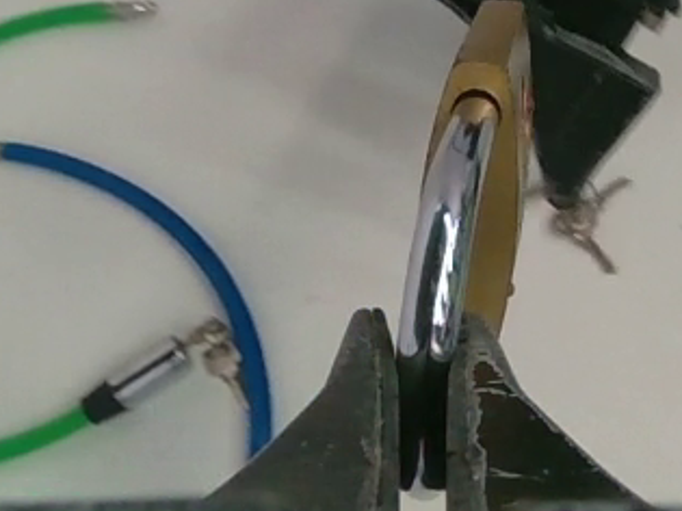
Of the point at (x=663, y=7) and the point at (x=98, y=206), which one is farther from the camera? the point at (x=98, y=206)
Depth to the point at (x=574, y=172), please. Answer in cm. 40.3 cm
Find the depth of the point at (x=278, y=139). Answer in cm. 55.0 cm
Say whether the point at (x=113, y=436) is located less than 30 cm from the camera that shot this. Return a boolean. false
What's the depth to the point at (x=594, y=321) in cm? 46.1 cm
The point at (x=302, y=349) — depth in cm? 49.6 cm
